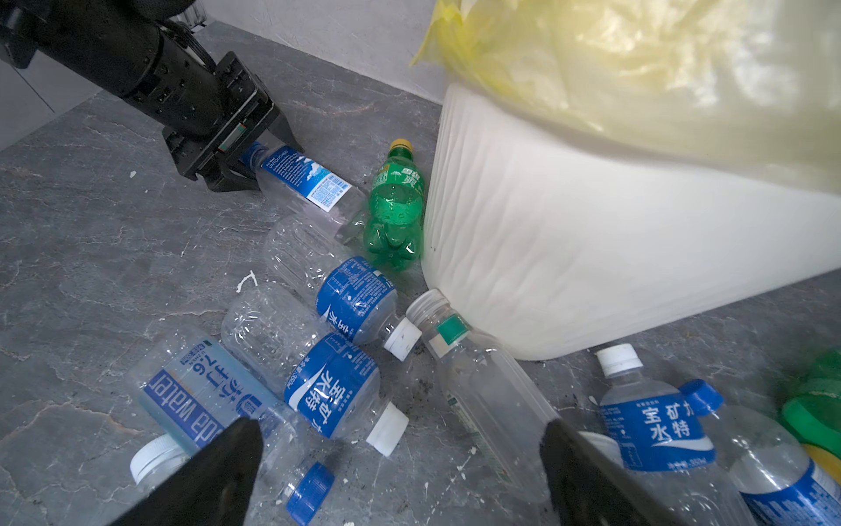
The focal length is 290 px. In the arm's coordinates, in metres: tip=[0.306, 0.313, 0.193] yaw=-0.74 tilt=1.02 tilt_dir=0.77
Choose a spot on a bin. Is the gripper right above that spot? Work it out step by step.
Bin: at (568, 237)
Going straight down, the gripper lands at: (378, 445)
Gap right in the image ≈ 0.081 m
Gap up in the image ≈ 0.077 m
Image right, in the arm's axes = (cos(yaw), sin(yaw)) = (cos(-0.74), sin(-0.74)) = (0.738, -0.674)
Image up, in the arm's axes = (-sin(yaw), cos(yaw)) = (0.674, 0.738)
Move = gap right · image right + gap up · image up = 0.081 · (0.738, -0.674) + 0.077 · (0.674, 0.738) = (0.112, 0.002) m
Goal = tip + move = (0.306, 0.313) + (0.112, 0.002) = (0.418, 0.315) m
Distance to move = √(0.112² + 0.002²) = 0.112 m
Lined up (within 0.02 m)? 0.112 ≥ 0.02, so no
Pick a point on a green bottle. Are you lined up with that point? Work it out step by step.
Green bottle: at (396, 205)
Going straight down, the gripper lands at: (378, 445)
Gap right in the image ≈ 0.010 m
Gap up in the image ≈ 0.198 m
Image right, in the arm's axes = (cos(yaw), sin(yaw)) = (cos(-0.74), sin(-0.74)) = (0.738, -0.674)
Image up, in the arm's axes = (-sin(yaw), cos(yaw)) = (0.674, 0.738)
Move = gap right · image right + gap up · image up = 0.010 · (0.738, -0.674) + 0.198 · (0.674, 0.738) = (0.141, 0.139) m
Goal = tip + move = (0.306, 0.313) + (0.141, 0.139) = (0.447, 0.452) m
Distance to move = √(0.141² + 0.139²) = 0.198 m
Lined up (within 0.02 m)? 0.198 ≥ 0.02, so no
